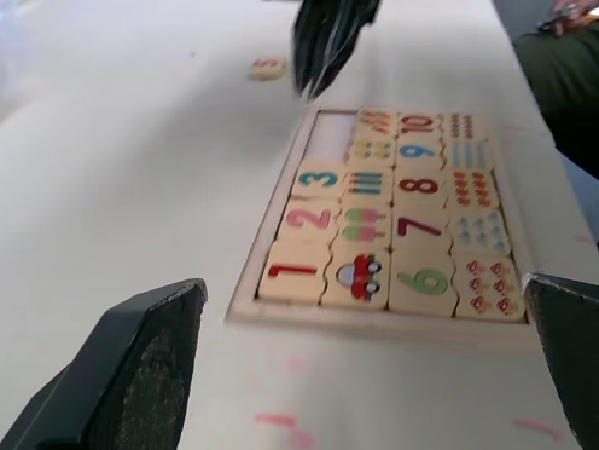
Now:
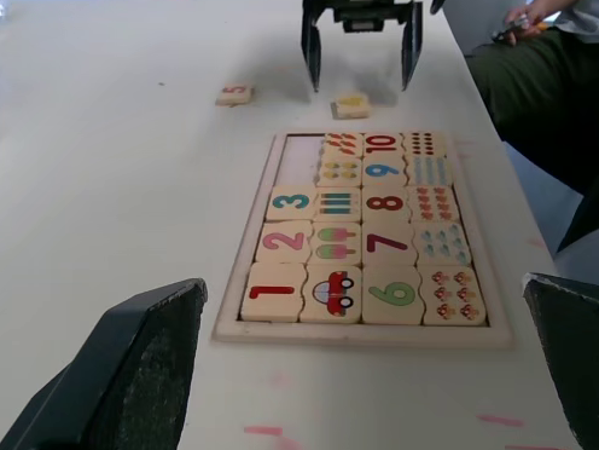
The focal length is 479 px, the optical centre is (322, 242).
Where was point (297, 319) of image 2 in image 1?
[318, 302]
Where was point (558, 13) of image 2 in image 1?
out of view
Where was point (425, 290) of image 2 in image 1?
[459, 280]
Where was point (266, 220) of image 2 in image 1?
[291, 196]
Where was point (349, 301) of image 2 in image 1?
[375, 287]
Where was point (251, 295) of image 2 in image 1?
[271, 274]
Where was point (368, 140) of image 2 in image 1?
[404, 120]
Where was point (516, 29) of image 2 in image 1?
[563, 19]
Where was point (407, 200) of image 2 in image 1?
[443, 183]
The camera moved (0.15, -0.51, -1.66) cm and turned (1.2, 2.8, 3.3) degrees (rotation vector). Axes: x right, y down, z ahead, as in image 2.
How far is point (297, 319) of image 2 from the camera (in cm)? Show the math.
In image 1: (318, 302)
Lens distortion: small
Without the rotation = (318, 302) rotated by (-1.2, -2.8, -3.3) degrees = (298, 313)
Shift in y = 313 - 319 = -6 px, too small to triangulate
Estimated depth ≈ 22.2 cm
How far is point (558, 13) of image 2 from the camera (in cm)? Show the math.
In image 1: out of view, so can't triangulate
Estimated depth ≈ 103.0 cm
